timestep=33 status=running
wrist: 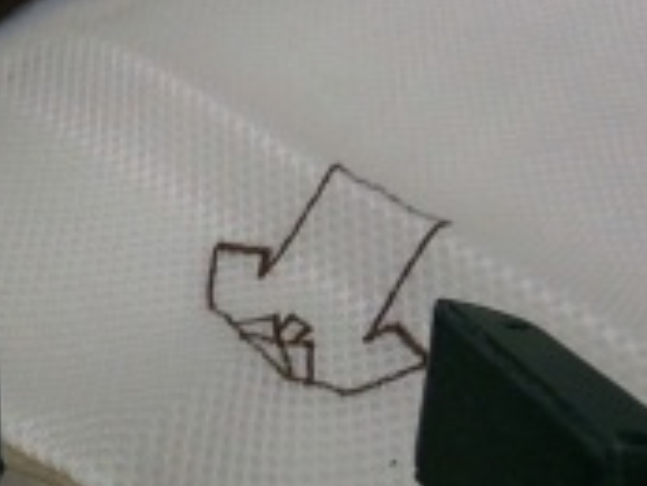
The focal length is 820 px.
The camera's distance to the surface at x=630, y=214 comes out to 24.2 cm.
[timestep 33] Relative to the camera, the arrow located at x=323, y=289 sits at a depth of 20.7 cm.
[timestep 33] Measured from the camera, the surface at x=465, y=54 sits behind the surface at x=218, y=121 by 4.7 cm.
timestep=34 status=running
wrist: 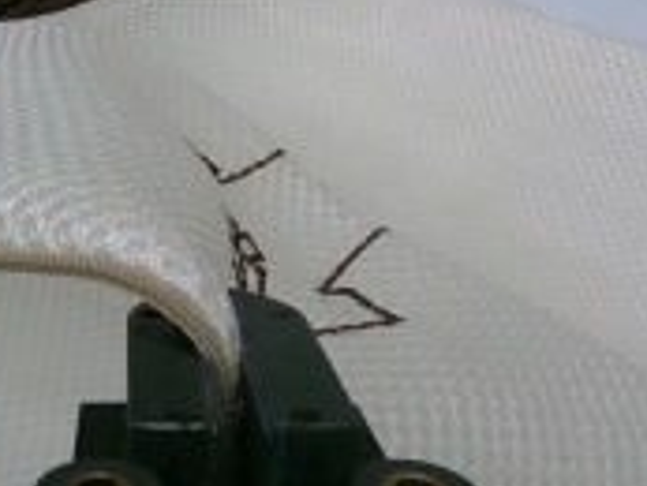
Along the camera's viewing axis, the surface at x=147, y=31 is 30.2 cm out.
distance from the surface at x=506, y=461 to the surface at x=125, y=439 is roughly 11.8 cm
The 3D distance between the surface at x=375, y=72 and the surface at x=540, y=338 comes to 11.8 cm.
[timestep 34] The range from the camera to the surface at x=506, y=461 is 18.3 cm.
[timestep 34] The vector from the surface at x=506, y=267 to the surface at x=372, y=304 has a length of 4.2 cm.
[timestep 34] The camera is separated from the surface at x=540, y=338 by 21.8 cm.
